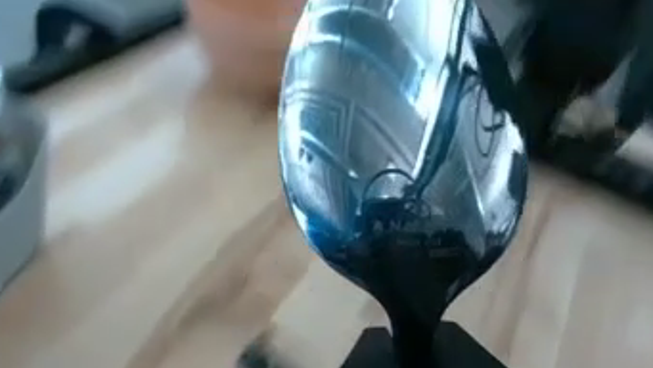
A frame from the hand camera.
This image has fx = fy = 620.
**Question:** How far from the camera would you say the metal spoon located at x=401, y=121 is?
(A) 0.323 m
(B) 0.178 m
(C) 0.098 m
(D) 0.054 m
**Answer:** (C)

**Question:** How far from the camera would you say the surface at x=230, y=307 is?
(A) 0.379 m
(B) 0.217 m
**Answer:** (A)

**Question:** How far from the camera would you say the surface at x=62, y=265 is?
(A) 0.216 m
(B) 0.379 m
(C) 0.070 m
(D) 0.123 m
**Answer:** (B)

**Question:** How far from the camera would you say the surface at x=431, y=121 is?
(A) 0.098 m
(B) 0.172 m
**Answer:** (A)

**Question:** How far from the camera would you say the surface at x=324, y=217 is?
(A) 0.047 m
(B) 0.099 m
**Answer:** (B)

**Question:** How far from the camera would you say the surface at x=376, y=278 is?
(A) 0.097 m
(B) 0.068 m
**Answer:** (A)

